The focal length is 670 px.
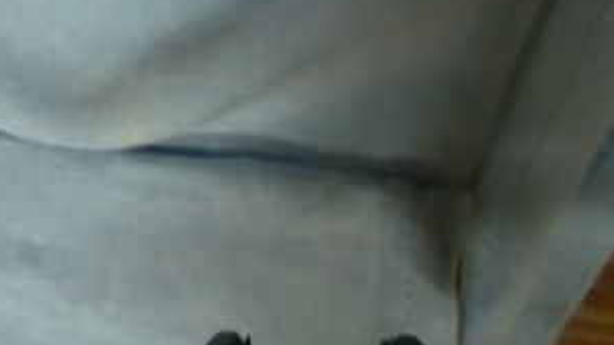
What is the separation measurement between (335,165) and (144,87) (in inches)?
1.51

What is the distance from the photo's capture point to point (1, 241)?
14.5cm

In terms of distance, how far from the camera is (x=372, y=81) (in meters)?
0.116

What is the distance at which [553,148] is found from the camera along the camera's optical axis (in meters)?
0.113

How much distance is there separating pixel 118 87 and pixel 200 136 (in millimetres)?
18

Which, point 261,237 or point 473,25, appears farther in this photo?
point 261,237

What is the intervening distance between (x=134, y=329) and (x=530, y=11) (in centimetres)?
10.4

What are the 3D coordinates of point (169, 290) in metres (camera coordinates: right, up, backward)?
(-0.029, -0.024, -0.142)

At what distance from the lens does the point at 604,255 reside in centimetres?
12.3

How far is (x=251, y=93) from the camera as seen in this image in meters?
0.121

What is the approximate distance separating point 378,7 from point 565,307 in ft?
0.224

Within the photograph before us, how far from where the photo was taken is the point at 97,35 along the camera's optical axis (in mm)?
122

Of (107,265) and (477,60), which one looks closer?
(477,60)

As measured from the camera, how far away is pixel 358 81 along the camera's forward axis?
0.383 feet

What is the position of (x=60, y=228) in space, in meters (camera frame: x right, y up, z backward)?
(-0.051, -0.012, -0.141)

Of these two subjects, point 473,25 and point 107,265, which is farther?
point 107,265

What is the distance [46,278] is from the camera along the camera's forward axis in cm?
14.7

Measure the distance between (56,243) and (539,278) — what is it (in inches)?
3.85

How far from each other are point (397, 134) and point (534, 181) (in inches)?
0.99

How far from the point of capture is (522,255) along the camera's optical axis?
123mm

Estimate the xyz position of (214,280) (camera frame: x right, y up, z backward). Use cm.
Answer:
(-1.9, -2.2, -13.9)
